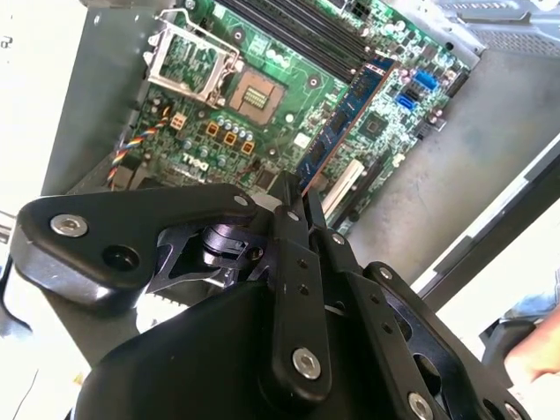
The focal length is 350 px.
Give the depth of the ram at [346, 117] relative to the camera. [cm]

14.5 cm

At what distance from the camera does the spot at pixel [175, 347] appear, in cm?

6.2 cm

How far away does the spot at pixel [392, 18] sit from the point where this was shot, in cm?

28.8 cm

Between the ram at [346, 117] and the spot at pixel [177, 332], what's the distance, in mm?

111 mm

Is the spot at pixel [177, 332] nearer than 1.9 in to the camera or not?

no

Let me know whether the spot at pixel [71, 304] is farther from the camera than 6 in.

no

